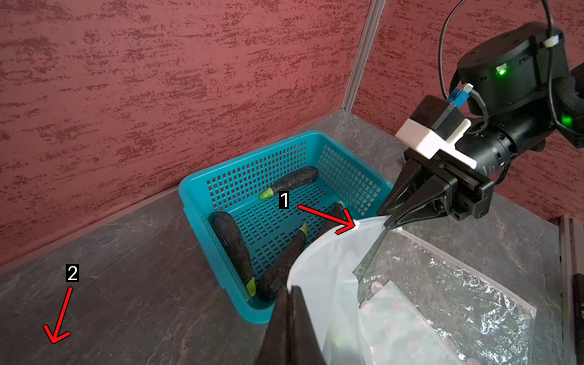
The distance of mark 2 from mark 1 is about 43 centimeters.
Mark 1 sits 18 centimeters from the camera.
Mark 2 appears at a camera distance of 28 centimeters.
